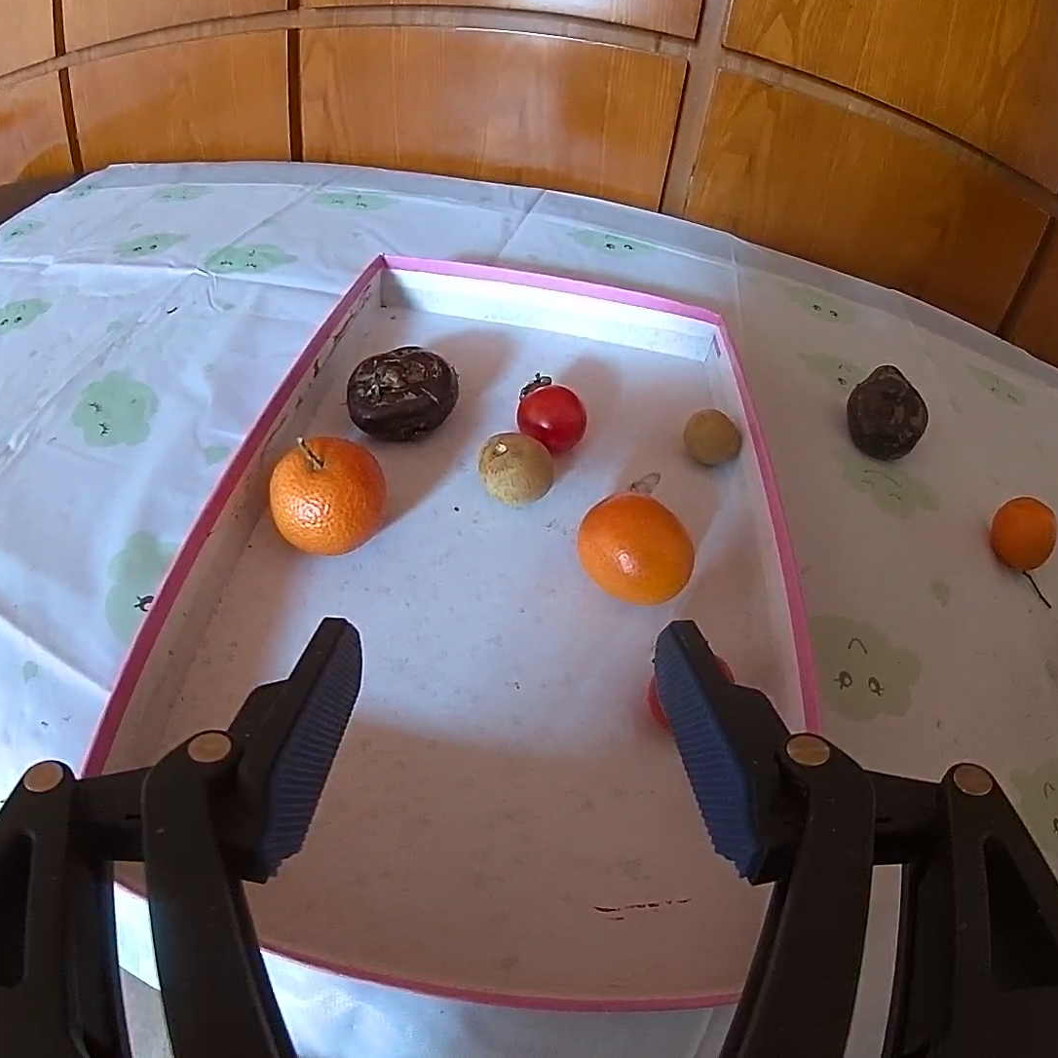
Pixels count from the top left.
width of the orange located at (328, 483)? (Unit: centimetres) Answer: Approximately 3.8cm.
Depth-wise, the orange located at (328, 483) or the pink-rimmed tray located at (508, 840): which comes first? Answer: The pink-rimmed tray is closest.
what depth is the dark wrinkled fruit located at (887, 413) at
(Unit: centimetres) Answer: The camera is 27.8cm from the dark wrinkled fruit located at (887, 413).
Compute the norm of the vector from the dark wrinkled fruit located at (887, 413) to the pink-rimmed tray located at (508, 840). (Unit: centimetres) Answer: Approximately 28.1cm.
